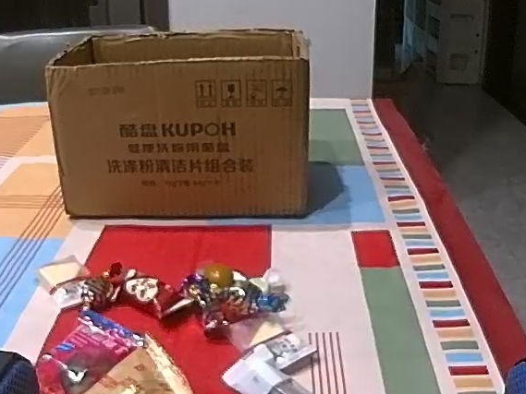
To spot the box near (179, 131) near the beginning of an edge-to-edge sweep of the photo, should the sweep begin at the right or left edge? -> left
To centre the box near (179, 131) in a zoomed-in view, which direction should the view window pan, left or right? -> left
